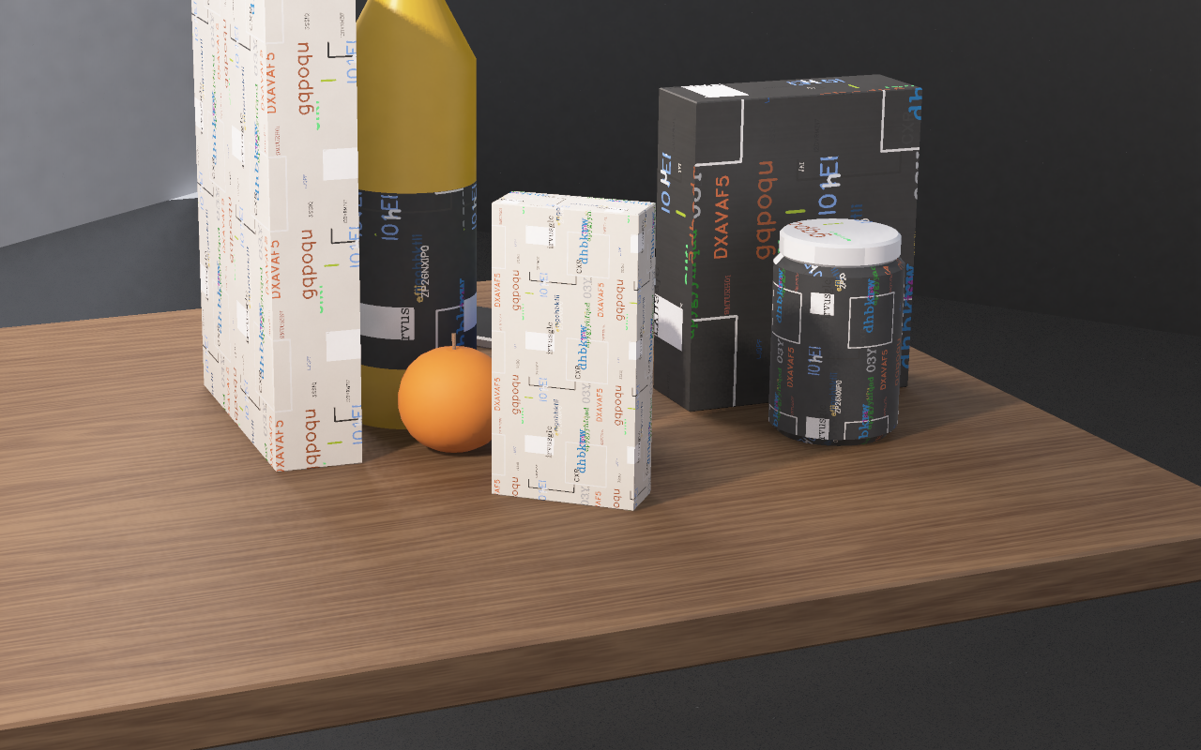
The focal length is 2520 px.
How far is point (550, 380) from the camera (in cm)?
147.1
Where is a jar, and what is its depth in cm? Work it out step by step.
Location: (836, 332)
Opposite edges: (833, 445), (840, 219)
Apparent span = √((840 - 833)² + (445 - 219)²) = 226 px
Actual span ≈ 14.6 cm
Distance from the camera = focal length · actual span / apparent span = 2520 · 14.6 / 226 = 162.8 cm
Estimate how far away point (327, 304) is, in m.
1.519
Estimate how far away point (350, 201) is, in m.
1.507
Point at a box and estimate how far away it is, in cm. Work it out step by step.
Location: (572, 349)
Opposite edges: (568, 502), (574, 196)
Apparent span = √((574 - 568)² + (502 - 196)²) = 306 px
Actual span ≈ 18.2 cm
Distance from the camera = focal length · actual span / apparent span = 2520 · 18.2 / 306 = 149.9 cm
